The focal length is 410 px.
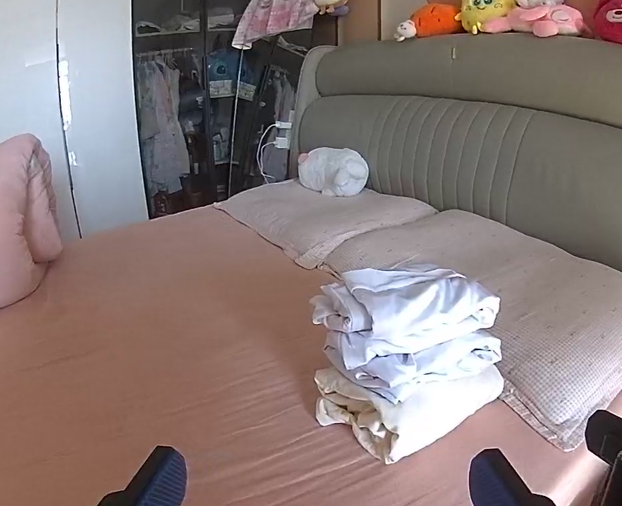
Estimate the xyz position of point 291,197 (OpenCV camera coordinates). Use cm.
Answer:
(-6.3, -18.5, 135.0)

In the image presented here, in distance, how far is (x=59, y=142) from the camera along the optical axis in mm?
1772

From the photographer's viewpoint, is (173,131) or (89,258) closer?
(89,258)

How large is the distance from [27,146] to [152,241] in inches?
19.42

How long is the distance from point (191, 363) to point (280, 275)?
34.8 cm

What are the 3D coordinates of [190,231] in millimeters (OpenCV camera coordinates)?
(-374, -75, 1256)

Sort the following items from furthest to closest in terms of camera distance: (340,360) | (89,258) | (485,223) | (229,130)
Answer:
(229,130), (89,258), (485,223), (340,360)

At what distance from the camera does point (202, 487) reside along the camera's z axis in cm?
38.3

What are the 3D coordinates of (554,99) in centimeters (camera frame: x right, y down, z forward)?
(55.9, -39.5, 80.9)

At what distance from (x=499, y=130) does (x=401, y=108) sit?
0.378 meters

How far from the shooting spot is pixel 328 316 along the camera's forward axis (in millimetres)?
425

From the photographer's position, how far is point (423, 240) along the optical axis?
3.005 feet

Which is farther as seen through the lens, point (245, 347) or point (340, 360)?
point (245, 347)

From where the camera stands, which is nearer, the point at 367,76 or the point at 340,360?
the point at 340,360

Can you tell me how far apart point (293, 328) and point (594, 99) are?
0.821m

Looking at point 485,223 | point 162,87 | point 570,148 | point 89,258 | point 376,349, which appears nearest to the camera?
point 376,349

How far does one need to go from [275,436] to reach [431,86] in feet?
3.534

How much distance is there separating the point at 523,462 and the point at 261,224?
0.985 meters

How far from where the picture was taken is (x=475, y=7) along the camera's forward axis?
974 millimetres

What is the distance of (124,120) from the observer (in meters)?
1.943

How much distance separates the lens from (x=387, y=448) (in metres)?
0.396

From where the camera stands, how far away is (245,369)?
0.593 meters

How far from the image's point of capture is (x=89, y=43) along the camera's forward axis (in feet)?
5.592
